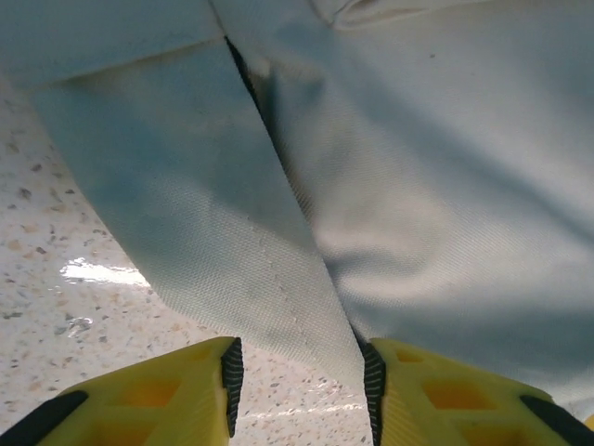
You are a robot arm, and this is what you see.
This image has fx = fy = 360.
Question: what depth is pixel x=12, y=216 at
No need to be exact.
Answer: 4 in

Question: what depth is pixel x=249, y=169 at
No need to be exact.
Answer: 4 in

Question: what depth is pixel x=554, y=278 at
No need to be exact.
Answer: 6 in

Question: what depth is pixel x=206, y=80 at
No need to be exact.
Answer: 4 in

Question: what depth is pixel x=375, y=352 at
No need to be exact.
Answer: 3 in

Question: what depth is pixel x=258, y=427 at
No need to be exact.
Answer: 7 in

